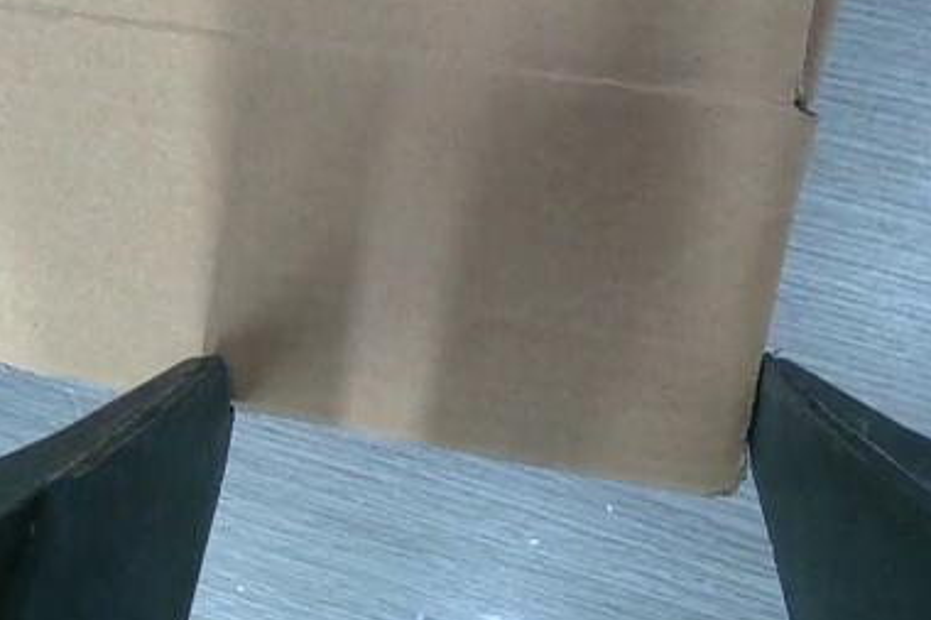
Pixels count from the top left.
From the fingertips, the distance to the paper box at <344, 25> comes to 55mm.
